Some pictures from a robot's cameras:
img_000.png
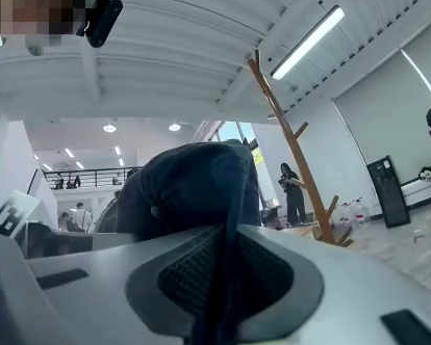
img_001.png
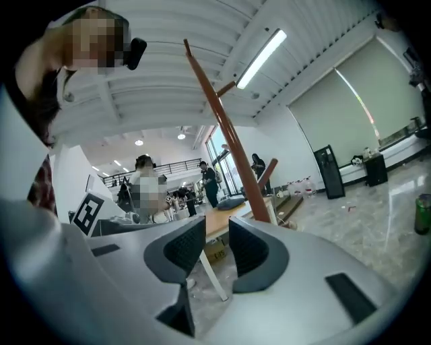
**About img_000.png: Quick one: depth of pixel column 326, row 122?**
Estimated at 2.82 m.

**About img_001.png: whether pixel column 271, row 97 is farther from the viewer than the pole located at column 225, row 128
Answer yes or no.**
yes

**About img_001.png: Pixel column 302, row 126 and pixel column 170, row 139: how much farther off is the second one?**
Roughly 5.06 m farther from the camera.

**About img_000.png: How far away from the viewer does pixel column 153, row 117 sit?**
2.33 m or so.

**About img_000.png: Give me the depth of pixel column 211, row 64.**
1.84 m from the camera.

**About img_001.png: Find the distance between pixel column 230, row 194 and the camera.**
It's roughly 6.28 m from the lens.

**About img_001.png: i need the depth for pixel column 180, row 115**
That's 2.17 m.

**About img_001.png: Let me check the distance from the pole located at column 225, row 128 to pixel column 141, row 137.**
About 8.26 m, straight-line.

